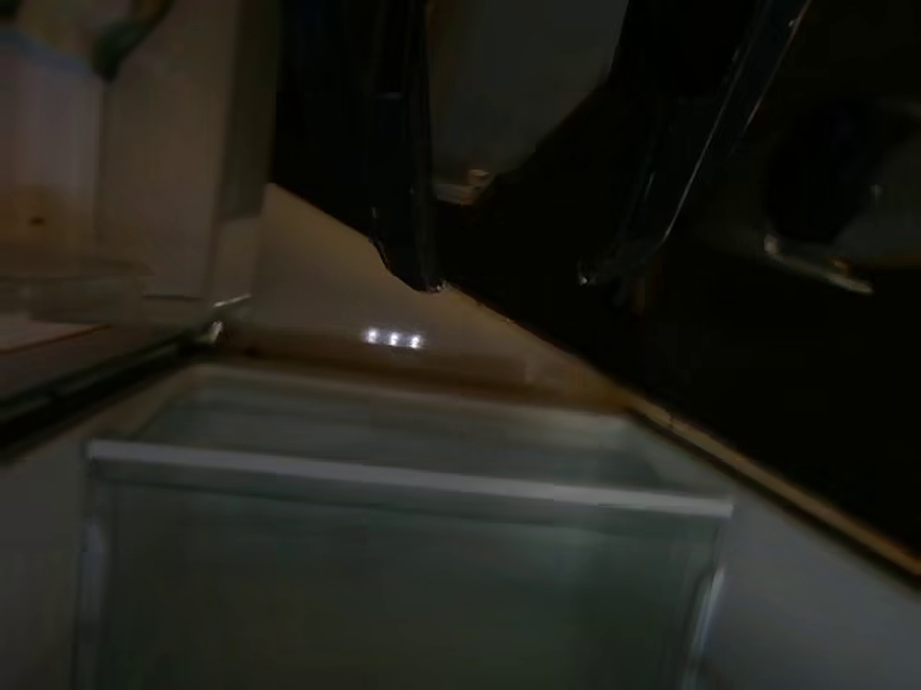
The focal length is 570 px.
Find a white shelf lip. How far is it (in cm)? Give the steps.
Pixel: (112, 452)
Edge pixels: (88, 448), (731, 508)
Apparent size = sqrt((731 - 88)**2 + (508 - 448)**2) = 646 px
Physical size ~ 41.7 cm
Depth = focal length * physical size / apparent size = 570 * 41.7 / 646 = 36.8 cm
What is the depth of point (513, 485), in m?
0.39
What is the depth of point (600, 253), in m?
0.10
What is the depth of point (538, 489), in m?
0.39
